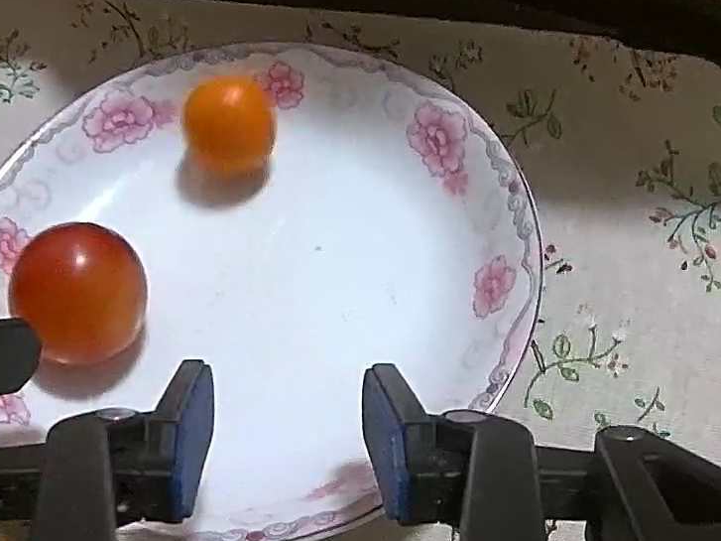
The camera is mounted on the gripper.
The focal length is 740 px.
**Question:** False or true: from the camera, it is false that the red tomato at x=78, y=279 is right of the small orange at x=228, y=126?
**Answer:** True.

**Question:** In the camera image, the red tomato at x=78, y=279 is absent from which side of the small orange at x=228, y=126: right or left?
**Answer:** Right.

